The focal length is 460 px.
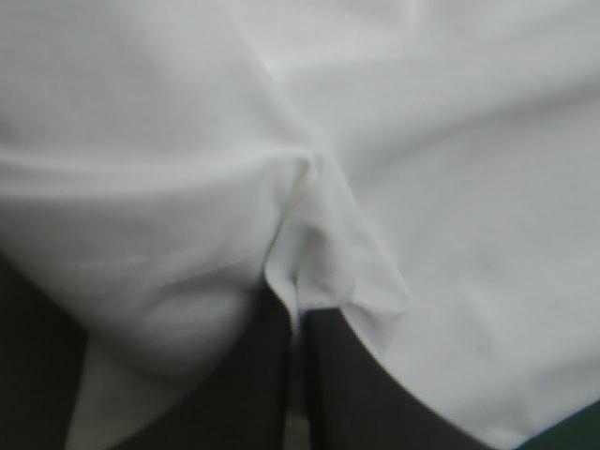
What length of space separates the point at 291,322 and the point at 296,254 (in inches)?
0.74

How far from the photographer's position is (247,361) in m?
0.083

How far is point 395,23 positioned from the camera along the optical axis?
126 millimetres

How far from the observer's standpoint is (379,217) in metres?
0.131

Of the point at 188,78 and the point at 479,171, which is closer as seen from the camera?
the point at 188,78

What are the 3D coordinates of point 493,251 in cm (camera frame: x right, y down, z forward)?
(6.1, 1.5, 14.4)

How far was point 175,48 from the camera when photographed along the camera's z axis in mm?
103

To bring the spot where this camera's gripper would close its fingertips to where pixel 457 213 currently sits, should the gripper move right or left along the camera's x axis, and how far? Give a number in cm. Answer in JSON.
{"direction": "right", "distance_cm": 4.6}

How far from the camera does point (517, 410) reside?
5.81 inches

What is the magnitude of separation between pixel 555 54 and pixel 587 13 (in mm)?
20

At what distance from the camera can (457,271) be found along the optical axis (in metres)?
0.141

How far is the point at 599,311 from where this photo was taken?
15.4cm

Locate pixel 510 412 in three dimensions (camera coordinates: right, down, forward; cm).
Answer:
(6.7, 6.6, 14.7)

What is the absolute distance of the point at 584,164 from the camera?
0.485 feet

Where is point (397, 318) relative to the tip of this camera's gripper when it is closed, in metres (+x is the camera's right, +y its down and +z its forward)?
(0.028, 0.003, 0.016)

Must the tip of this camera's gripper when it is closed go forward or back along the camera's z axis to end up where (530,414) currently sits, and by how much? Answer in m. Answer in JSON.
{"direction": "forward", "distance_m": 0.030}

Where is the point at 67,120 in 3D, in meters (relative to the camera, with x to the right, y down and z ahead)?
(-0.049, -0.017, 0.100)

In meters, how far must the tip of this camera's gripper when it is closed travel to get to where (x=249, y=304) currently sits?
0.016

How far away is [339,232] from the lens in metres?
0.122

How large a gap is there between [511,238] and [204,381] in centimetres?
10.8

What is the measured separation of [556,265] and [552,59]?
6.4cm

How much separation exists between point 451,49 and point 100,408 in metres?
0.130

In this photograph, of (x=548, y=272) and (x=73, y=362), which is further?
(x=548, y=272)
